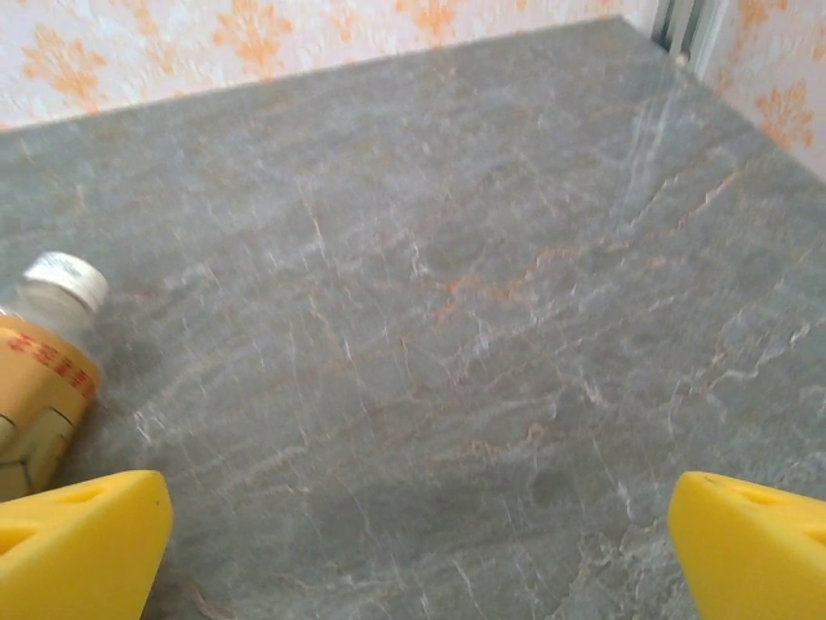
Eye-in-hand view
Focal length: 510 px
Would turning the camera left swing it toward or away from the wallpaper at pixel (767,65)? away from
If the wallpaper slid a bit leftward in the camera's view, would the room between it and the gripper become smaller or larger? smaller
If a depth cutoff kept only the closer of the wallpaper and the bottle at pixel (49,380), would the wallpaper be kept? no
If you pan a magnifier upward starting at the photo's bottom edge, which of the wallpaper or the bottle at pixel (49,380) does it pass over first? the bottle
